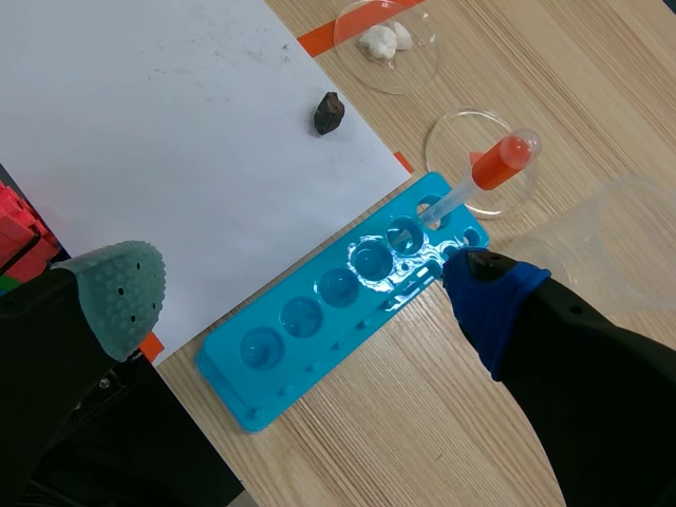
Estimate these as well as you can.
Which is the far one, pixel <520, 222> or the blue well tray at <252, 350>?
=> Pixel <520, 222>.
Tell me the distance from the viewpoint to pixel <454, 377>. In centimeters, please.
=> Roughly 27.3 centimeters.
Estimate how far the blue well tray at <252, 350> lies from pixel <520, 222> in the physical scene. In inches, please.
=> Roughly 8.7 inches.
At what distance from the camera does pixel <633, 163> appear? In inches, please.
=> Roughly 14.4 inches.
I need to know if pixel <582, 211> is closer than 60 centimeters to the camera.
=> Yes.
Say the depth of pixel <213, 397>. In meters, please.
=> Roughly 0.235 meters.
